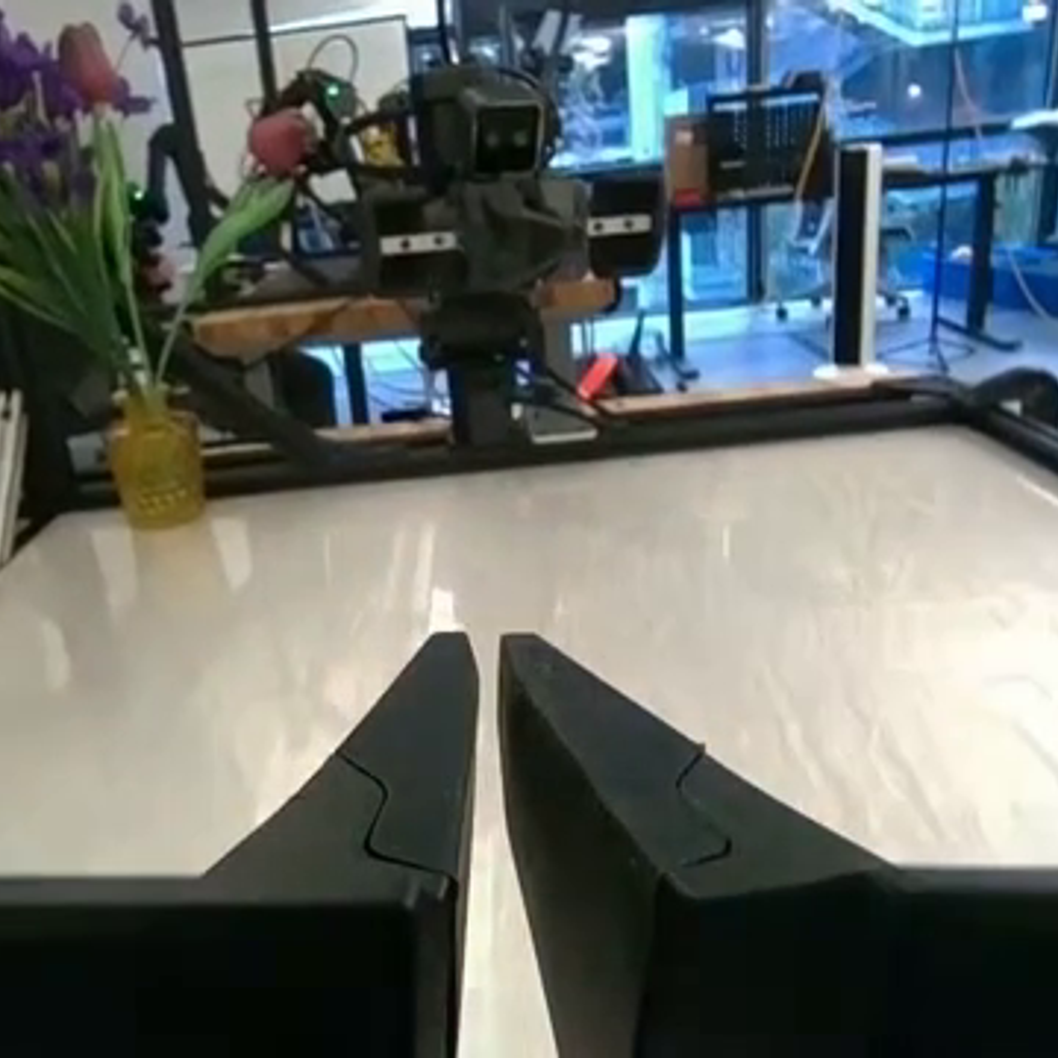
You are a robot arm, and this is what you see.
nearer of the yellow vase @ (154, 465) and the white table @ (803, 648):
white table
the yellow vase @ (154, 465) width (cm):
6.9
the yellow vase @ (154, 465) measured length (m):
0.113
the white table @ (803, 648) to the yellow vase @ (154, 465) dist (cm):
47.1
